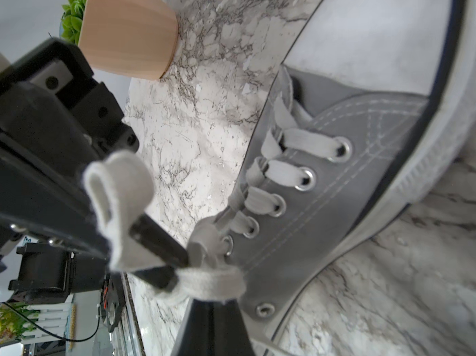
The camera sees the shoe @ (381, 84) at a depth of 79 mm.
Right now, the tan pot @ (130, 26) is 319 mm from the gripper tips.
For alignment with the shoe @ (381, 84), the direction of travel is right.
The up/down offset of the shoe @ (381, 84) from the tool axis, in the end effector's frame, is 76 mm up.
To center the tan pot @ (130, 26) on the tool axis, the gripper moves 105 mm to the left and 107 mm up.
